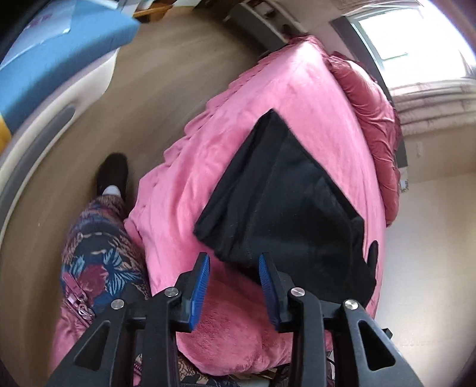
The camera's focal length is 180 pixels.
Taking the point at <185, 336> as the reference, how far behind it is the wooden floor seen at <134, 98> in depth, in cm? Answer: roughly 39.7 centimeters
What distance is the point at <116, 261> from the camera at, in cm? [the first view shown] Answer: roughly 12.9 centimeters
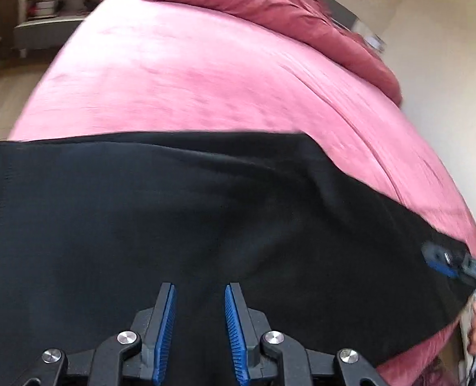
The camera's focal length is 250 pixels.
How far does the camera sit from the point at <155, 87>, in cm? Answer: roughly 30.1 centimeters
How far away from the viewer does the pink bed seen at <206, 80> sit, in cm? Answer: roughly 35.4 centimeters
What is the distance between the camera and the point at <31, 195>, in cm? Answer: roughly 14.6 centimeters
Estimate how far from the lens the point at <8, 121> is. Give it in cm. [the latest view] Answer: roughly 67.0 centimeters
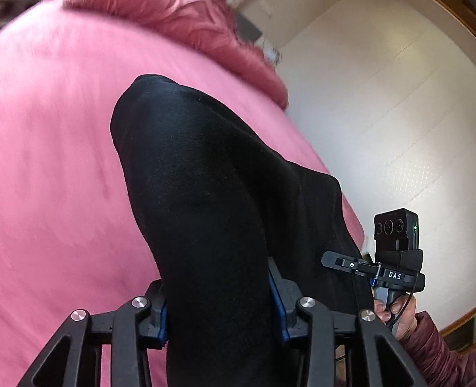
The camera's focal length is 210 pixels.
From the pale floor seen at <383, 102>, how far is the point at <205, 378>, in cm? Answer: roughly 209.6 centimeters
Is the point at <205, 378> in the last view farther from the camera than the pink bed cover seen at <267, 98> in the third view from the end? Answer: no
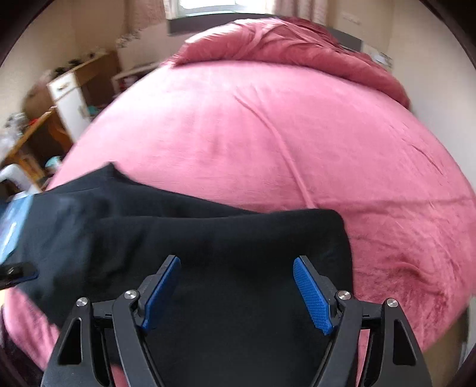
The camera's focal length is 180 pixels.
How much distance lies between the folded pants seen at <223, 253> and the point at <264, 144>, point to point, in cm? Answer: roughly 19.8 centimeters
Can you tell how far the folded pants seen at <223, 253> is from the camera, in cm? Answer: roughly 16.7 centimeters
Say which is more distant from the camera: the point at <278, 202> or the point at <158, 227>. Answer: the point at <278, 202>
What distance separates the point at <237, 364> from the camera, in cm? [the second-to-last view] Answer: roughly 7.2 centimeters
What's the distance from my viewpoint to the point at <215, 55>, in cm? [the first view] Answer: roughly 81.1 centimeters
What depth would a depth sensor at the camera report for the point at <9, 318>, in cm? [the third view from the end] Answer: roughly 9.0 centimeters
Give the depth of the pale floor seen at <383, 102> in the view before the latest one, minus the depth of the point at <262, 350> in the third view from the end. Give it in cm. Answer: 135.3 centimeters
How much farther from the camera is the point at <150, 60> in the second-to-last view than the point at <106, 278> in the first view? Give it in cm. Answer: 34.5 centimeters
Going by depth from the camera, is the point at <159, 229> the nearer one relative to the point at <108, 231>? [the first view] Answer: no
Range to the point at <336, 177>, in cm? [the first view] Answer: roughly 36.2 centimeters
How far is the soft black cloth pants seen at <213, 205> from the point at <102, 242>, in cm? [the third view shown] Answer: roughly 14.4 centimeters
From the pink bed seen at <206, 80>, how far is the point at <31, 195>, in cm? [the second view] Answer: roughly 29.3 centimeters
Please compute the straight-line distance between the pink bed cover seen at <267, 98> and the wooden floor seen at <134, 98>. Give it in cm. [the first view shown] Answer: roughly 54.9 centimeters
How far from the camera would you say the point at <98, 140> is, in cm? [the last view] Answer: roughly 34.9 centimeters
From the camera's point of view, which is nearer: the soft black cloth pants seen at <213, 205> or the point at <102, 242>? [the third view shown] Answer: the soft black cloth pants seen at <213, 205>
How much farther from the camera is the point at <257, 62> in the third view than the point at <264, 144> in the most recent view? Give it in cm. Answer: 83.5 centimeters
